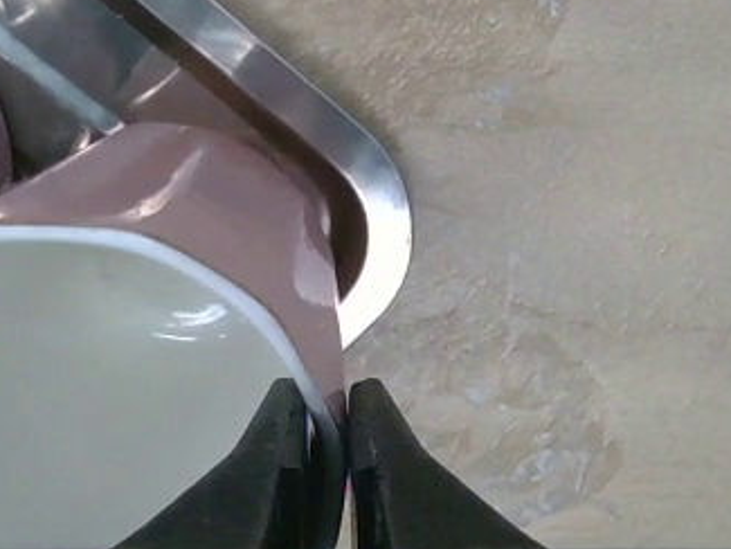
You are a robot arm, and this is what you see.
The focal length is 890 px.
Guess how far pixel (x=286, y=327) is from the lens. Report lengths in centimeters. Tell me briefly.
Pixel (x=286, y=327) is at a depth of 13.1 cm.
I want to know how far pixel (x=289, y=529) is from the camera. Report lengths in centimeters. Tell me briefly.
The distance from the camera to pixel (x=289, y=529) is 8.3 cm.
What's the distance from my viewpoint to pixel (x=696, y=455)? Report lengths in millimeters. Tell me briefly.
The range from the camera to pixel (x=696, y=455) is 268 mm.
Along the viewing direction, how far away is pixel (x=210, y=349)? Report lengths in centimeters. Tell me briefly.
Pixel (x=210, y=349) appears at a camera distance of 20.3 cm.
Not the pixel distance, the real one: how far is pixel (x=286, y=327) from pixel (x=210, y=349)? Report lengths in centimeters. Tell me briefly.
Going straight from pixel (x=286, y=327) to pixel (x=210, y=349) covers 7.7 cm.
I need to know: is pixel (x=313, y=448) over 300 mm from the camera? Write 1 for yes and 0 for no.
0
